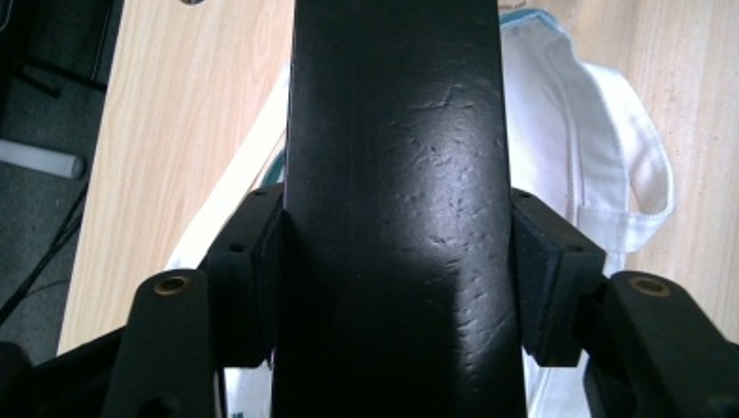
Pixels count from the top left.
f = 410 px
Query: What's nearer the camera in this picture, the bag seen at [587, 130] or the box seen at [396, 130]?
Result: The box.
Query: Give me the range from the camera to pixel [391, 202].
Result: Approximately 93 mm.
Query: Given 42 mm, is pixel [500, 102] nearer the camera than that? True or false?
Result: False.
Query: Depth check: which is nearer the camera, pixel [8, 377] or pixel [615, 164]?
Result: Pixel [8, 377].
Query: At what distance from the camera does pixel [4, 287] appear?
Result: Approximately 1319 mm.
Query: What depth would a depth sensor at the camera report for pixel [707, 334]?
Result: Approximately 61 mm.
